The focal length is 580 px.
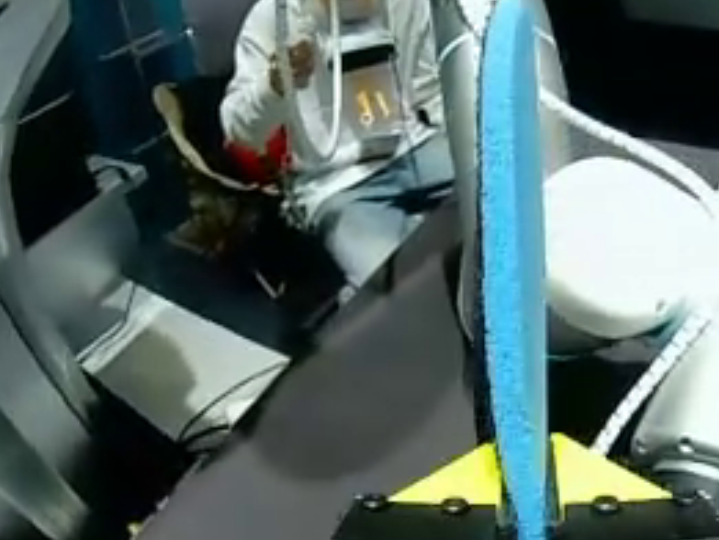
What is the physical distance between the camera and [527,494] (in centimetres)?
9.3

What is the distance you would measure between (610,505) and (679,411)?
20.4 centimetres

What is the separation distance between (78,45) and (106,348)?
1.394 m

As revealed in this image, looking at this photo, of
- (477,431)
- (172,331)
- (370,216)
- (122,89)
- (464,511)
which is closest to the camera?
(464,511)

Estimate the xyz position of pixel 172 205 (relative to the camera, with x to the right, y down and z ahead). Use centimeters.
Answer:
(-81.3, -25.7, 240.7)

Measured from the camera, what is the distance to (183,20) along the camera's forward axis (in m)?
2.044

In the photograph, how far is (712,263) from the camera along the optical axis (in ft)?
0.901

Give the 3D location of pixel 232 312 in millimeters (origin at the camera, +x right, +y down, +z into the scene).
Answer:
(-440, 146, 1976)

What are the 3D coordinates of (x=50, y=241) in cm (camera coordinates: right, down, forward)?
(-59.3, -4.2, 99.6)

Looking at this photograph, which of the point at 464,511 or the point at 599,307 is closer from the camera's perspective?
the point at 464,511

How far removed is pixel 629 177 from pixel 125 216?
42.15 inches

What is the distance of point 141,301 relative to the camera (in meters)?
1.108

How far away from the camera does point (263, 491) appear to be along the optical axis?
43.6 cm

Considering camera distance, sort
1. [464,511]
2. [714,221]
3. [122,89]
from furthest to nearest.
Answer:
[122,89] → [714,221] → [464,511]

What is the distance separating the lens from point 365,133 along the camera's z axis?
130.2 centimetres

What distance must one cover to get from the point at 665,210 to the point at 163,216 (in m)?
2.380

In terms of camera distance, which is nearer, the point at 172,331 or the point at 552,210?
the point at 552,210

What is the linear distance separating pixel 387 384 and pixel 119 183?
846 mm

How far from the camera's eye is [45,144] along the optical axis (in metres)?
0.919

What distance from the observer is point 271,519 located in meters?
0.414

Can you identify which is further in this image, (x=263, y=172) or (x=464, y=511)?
(x=263, y=172)

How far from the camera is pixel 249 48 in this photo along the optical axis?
121.8 cm

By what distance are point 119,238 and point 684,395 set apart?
1116mm
